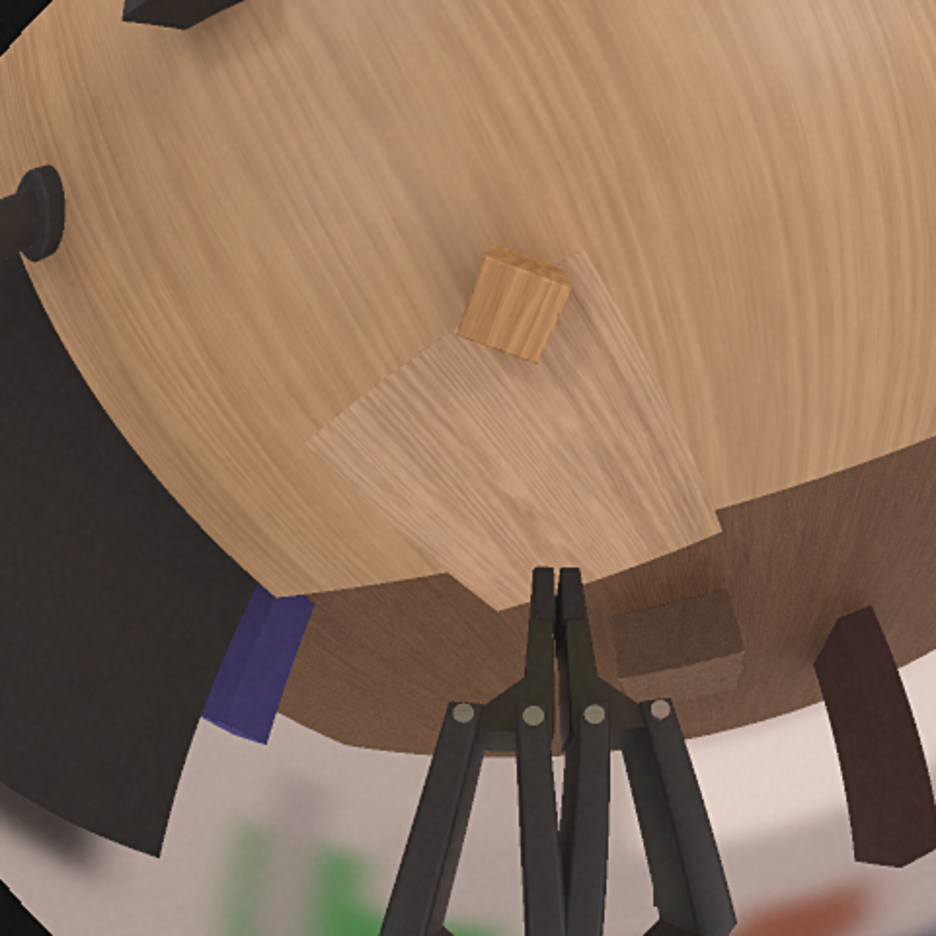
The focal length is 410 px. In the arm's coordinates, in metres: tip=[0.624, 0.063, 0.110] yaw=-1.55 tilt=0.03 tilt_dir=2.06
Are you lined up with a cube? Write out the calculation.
Cube: at (513, 303)
Spot straight below the gripper: (549, 368)
Gap right in the picture ≈ -0.019 m
Gap up in the picture ≈ 0.052 m
Picture right, in the arm's axes = (cos(yaw), sin(yaw)) = (cos(-1.55), sin(-1.55)) = (0.021, -1.000)
Picture up, in the arm's axes = (-sin(yaw), cos(yaw)) = (1.000, 0.021)
Move = gap right × picture right + gap up × picture up = -0.019 × (0.021, -1.000) + 0.052 × (1.000, 0.021) = (0.052, 0.020) m
Goal = tip + move = (0.624, 0.063) + (0.052, 0.020) = (0.676, 0.083) m
Length of the move = √(0.052² + 0.020²) = 0.056 m
Lined up (within 0.02 m)? 0.056 ≥ 0.02, so no
